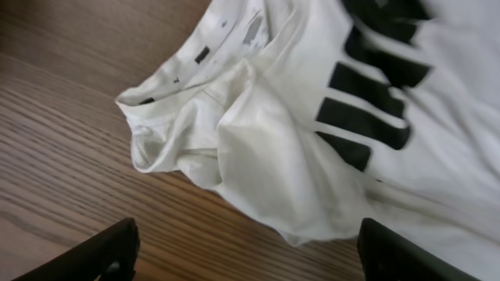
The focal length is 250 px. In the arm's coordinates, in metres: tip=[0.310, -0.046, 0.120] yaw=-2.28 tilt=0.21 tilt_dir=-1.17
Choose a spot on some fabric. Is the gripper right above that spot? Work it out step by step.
Fabric: pixel (318, 106)
Where the gripper would land: (236, 152)
Offset right in the image ≈ 0.070 m
Offset up in the image ≈ 0.030 m
Image right, in the arm's axes = (cos(yaw), sin(yaw)) = (cos(-2.28), sin(-2.28)) = (-0.651, -0.759)
Image up, in the arm's axes = (-sin(yaw), cos(yaw)) = (0.759, -0.651)
Move = offset right × image right + offset up × image up = 0.070 × (-0.651, -0.759) + 0.030 × (0.759, -0.651) = (-0.023, -0.073) m
Target = tip + move = (0.310, -0.046) + (-0.023, -0.073) = (0.287, -0.119) m
Length of the move = √((-0.023)² + (-0.073)²) = 0.077 m
Lined up (within 0.02 m)? 0.077 ≥ 0.02, so no
